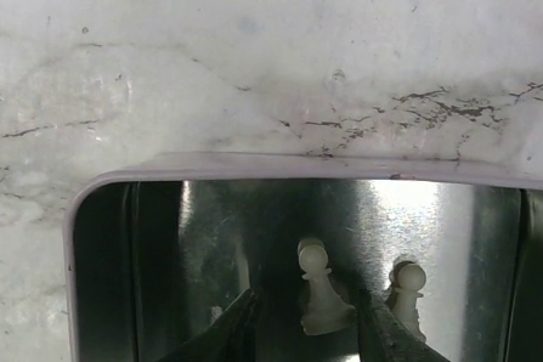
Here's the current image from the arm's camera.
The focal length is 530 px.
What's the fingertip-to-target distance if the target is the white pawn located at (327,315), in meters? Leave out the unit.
0.01

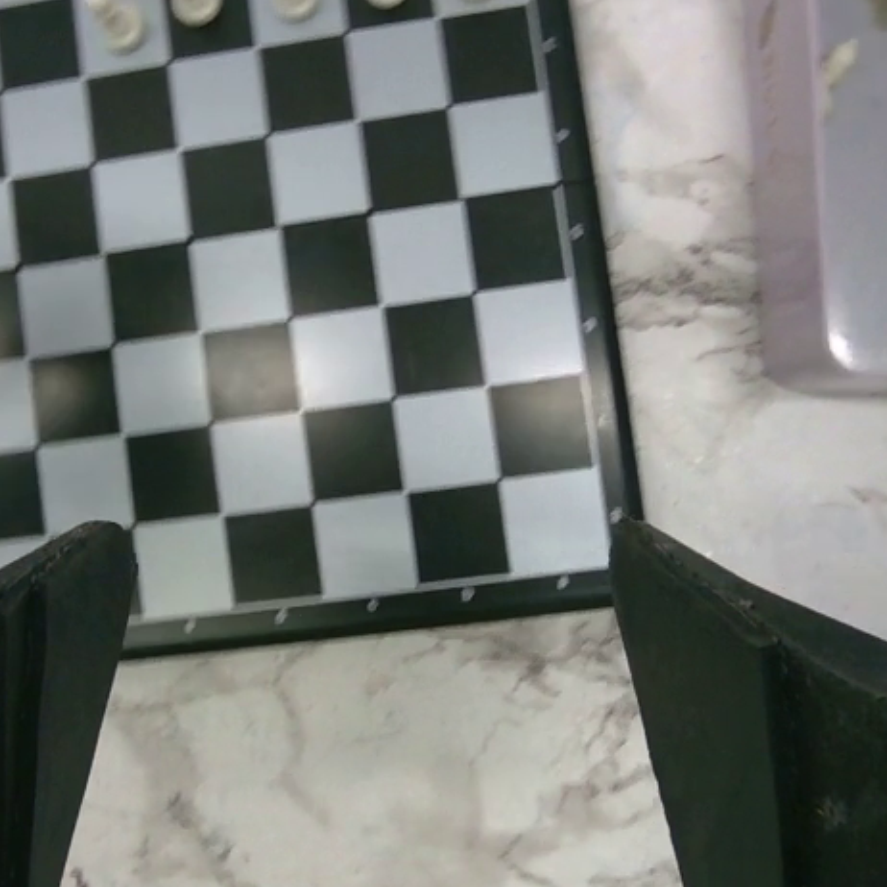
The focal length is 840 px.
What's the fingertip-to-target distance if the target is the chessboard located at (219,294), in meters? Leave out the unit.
0.16

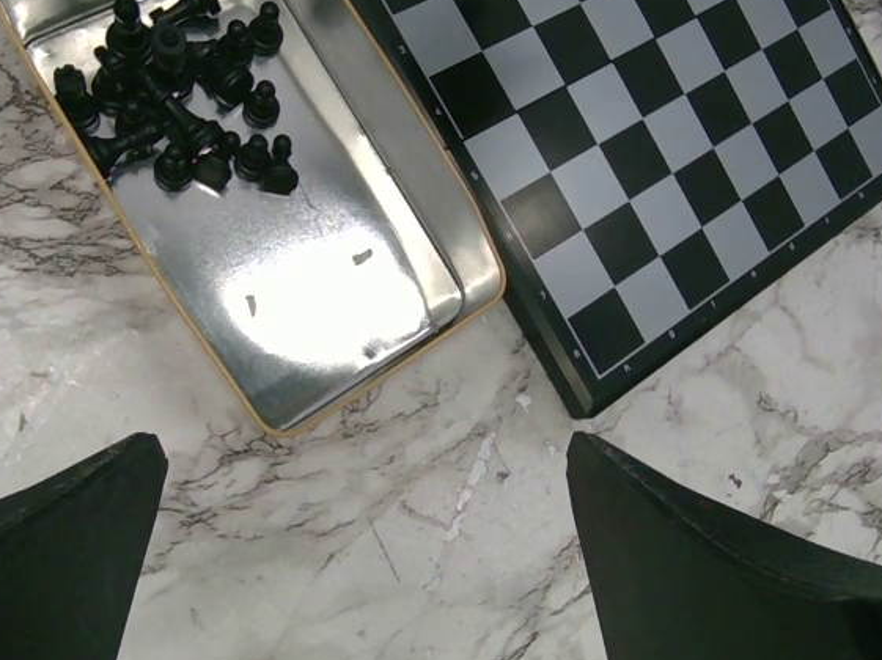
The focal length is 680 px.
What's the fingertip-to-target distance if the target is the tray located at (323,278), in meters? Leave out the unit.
0.16

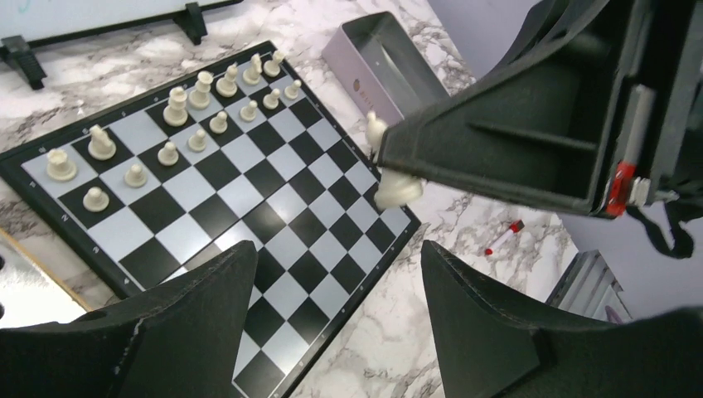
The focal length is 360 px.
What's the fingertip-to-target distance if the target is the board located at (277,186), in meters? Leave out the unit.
0.22

